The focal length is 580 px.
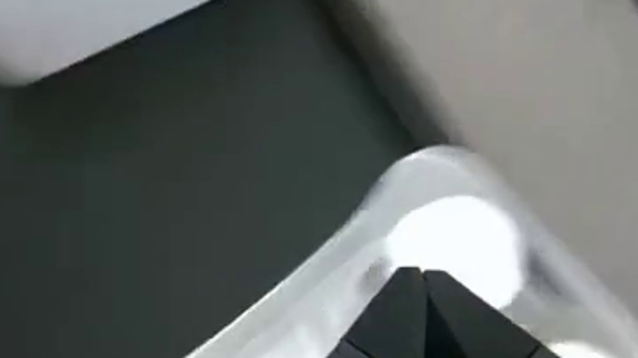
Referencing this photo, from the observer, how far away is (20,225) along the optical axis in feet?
1.021

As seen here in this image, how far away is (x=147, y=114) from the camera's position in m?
0.339

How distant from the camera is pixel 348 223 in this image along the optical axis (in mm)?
288

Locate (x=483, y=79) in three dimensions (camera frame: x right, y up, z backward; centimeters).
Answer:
(39.2, 23.6, -134.6)

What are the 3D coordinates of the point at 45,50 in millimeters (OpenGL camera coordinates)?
(-145, 68, -322)

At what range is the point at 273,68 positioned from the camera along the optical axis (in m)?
0.354

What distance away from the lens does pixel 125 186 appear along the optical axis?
322 millimetres

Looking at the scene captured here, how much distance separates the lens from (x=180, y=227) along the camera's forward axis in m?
0.314

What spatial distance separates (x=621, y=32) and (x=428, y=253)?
4.880 ft

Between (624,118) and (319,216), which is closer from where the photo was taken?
(319,216)

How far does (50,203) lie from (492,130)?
1123 millimetres

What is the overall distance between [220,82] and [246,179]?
64 mm

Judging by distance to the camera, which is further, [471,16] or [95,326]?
[471,16]

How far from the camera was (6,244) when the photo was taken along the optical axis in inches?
12.07

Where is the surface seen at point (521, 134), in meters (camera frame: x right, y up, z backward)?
(0.466, 0.102, -1.293)

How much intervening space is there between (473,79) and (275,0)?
1.054 m

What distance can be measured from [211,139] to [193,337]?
4.31 inches

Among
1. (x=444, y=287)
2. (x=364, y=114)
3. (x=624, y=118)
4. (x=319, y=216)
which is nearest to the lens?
(x=444, y=287)

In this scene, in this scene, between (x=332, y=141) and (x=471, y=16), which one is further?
(x=471, y=16)

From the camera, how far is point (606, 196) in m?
1.244

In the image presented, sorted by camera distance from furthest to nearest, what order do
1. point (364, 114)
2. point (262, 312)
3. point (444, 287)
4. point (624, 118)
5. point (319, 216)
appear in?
point (624, 118)
point (364, 114)
point (319, 216)
point (262, 312)
point (444, 287)

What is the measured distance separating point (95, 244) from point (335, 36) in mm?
185

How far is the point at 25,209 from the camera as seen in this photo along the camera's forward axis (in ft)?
1.030
